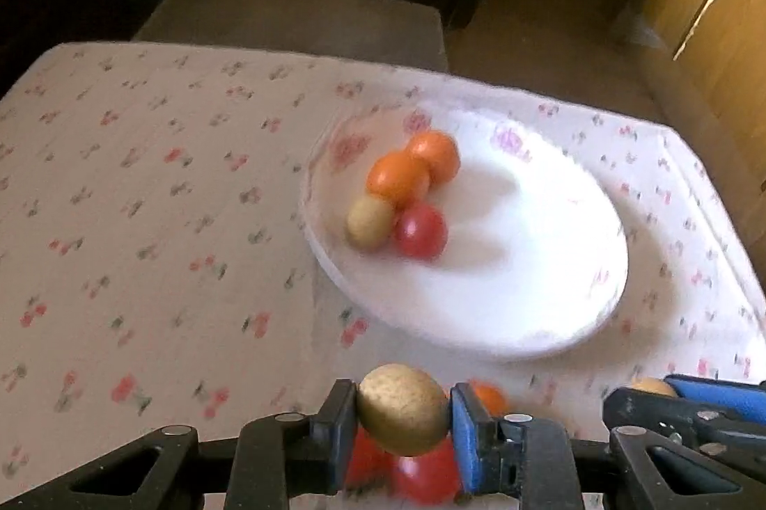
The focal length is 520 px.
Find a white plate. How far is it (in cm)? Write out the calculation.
Position in the image: (549, 285)
Edge pixels: (310, 162), (622, 295)
Apparent size = sqrt((622 - 310)^2 + (295 - 162)^2) = 339 px
Actual size ≈ 18.1 cm
Depth = focal length * actual size / apparent size = 520 * 18.1 / 339 = 27.8 cm
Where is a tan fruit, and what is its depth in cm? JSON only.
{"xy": [402, 408], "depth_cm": 14.3}
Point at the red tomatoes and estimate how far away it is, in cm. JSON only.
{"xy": [423, 478], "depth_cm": 19.5}
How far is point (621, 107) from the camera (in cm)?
103.7
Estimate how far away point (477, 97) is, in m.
0.391
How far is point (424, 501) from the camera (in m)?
0.196
